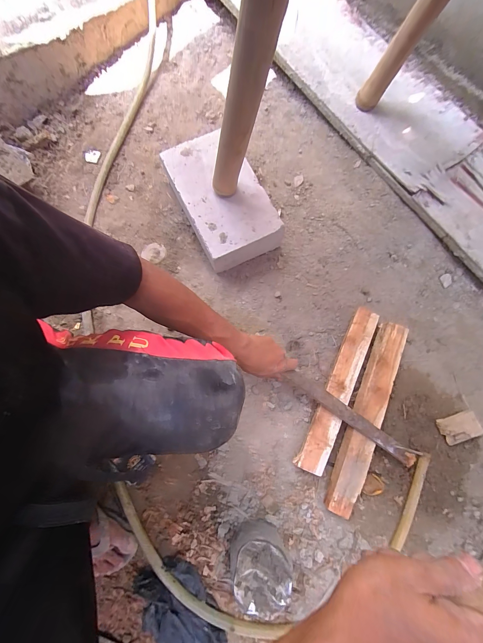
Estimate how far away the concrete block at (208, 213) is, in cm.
71.7
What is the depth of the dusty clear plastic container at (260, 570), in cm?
52.5
